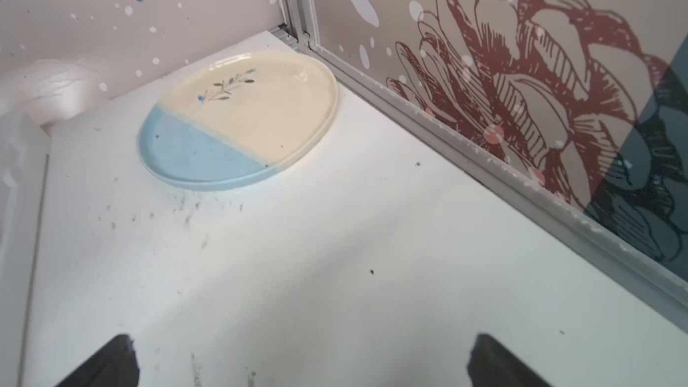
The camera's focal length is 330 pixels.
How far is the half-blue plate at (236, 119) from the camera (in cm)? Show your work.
Real size ≈ 20.3 cm
Opposite edges: (148, 168), (331, 74)
Apparent size = √((331 − 148)² + (168 − 74)²) = 206 px
Depth = focal length × real size ÷ apparent size = 330 × 20.3 ÷ 206 = 32.5 cm
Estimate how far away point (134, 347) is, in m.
0.206
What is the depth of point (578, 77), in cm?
22.4
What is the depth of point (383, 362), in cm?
17.6
